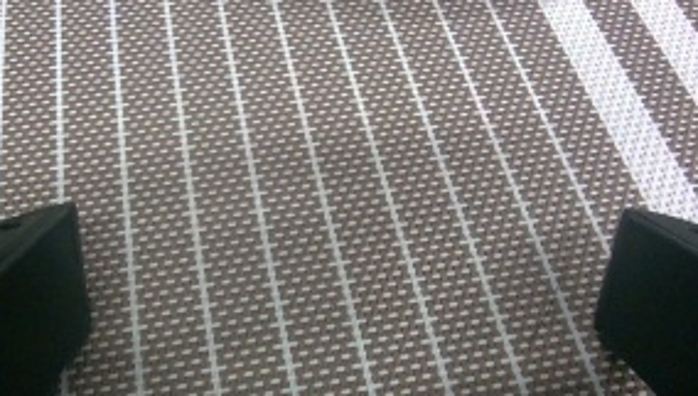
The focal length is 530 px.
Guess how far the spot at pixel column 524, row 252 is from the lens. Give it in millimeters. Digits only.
105
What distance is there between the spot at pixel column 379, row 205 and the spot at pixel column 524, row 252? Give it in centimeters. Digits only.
2.9
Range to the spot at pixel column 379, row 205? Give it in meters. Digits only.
0.106
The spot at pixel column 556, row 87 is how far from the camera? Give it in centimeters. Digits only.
12.4
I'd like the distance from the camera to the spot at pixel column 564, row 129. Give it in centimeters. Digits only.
11.9
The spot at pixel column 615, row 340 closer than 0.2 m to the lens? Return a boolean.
true
